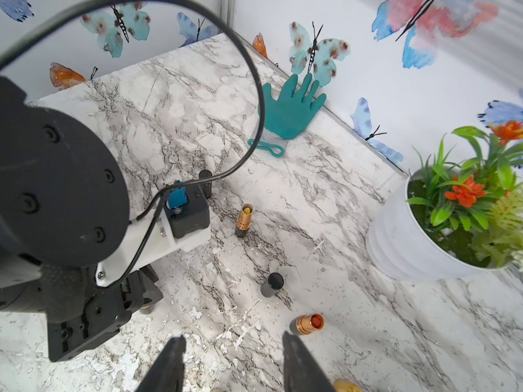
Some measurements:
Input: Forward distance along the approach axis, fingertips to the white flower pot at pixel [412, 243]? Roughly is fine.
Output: approximately 17 cm
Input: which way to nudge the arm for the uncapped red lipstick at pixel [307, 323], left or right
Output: right
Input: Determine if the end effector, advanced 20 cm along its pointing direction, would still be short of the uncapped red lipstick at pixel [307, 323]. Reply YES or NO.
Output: NO
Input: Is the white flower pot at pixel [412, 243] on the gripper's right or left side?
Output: right
